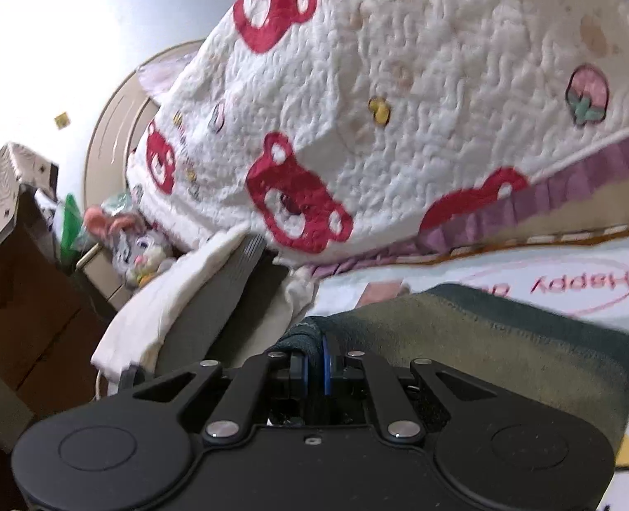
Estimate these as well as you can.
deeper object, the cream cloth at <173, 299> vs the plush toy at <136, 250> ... the plush toy
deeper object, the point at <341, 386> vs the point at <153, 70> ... the point at <153, 70>
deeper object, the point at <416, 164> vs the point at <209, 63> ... the point at <209, 63>
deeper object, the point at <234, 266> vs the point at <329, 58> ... the point at <234, 266>
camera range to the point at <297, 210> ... 60.7 cm
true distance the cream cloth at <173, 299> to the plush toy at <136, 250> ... 56.4 cm
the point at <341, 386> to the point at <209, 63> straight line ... 66.0 cm
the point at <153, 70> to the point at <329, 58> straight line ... 127.1 cm
